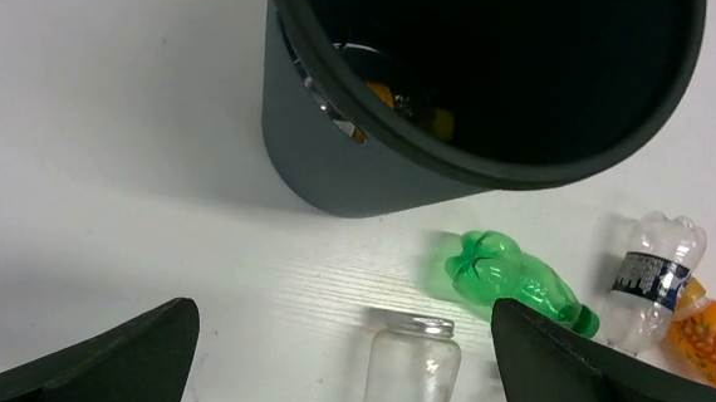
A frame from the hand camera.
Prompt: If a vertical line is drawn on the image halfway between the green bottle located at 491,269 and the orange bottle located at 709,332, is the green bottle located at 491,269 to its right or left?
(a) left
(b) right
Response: (a) left

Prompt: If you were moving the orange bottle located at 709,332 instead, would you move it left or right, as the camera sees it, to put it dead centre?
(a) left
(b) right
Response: (a) left

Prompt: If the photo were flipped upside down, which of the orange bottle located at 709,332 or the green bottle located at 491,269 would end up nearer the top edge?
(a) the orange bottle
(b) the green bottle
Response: (a) the orange bottle

